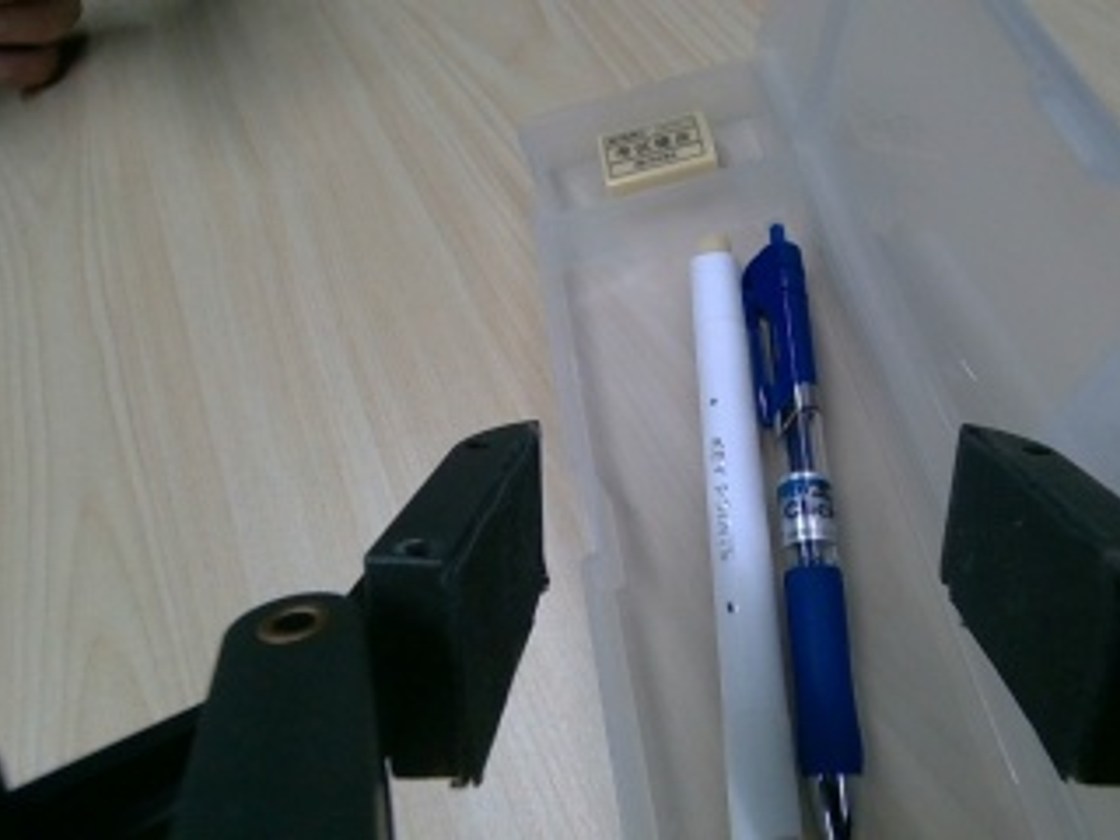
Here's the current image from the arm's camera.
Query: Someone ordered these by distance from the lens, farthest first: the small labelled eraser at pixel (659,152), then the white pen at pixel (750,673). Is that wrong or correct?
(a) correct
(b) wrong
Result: a
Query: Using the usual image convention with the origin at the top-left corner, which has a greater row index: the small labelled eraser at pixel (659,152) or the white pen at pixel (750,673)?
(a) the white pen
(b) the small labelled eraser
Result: a
